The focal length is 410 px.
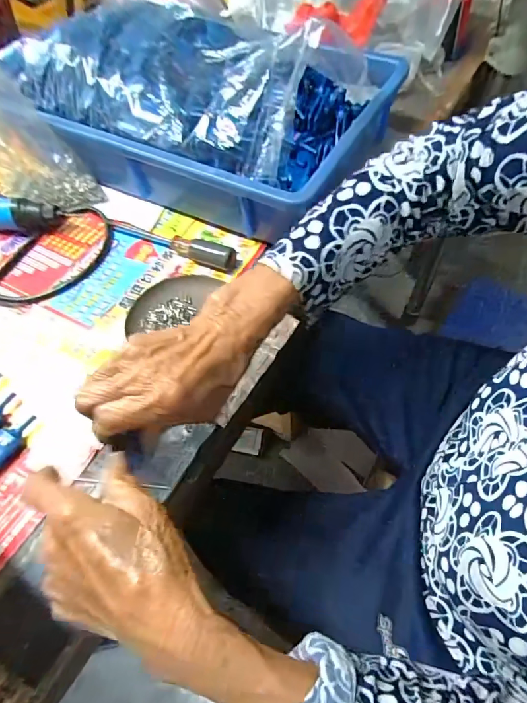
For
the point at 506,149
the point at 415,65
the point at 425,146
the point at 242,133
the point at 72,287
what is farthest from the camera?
the point at 415,65

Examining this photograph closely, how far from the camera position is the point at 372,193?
303mm

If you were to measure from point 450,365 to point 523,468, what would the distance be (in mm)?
239

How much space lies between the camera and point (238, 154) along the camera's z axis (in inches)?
16.91

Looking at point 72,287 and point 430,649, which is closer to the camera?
point 430,649

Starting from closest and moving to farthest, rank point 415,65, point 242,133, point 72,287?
point 242,133 < point 72,287 < point 415,65

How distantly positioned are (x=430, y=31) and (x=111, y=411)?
0.71 m

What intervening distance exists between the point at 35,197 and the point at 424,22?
0.59 m

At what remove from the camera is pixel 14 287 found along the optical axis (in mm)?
484

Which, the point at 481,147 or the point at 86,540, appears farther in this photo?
the point at 481,147

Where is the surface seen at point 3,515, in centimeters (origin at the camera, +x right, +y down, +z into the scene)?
(-20.8, 13.4, 32.7)

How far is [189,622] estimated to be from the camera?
0.18 m

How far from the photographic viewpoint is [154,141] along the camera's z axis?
46.4 centimetres

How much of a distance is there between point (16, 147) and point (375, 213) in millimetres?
453

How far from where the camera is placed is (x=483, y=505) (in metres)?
0.26

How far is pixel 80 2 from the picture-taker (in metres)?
1.40

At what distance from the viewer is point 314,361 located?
1.645ft

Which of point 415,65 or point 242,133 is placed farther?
point 415,65

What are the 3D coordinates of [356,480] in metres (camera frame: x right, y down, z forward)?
(0.109, 0.152, 0.457)

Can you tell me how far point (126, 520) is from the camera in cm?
20.5

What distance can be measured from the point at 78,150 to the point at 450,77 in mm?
566

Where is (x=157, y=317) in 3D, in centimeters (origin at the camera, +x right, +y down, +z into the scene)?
(-10.4, -3.0, 42.1)

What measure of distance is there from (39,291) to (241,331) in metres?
0.30
